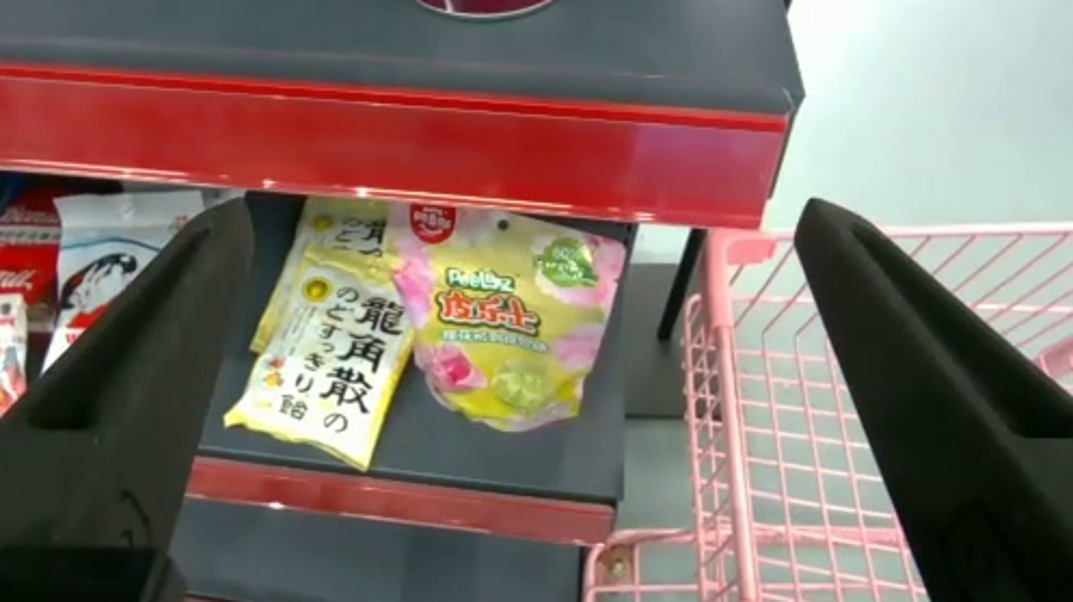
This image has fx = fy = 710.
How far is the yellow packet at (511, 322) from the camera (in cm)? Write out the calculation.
True size ≈ 15.1 cm
Edge pixels: (401, 292), (599, 346)
Apparent size = √((599 − 401)² + (346 − 292)²) = 205 px
Distance = focal length × true size / apparent size = 710 × 15.1 / 205 = 52.3 cm
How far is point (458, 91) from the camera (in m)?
0.233
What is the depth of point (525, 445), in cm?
59.0
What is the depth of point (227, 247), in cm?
11.3
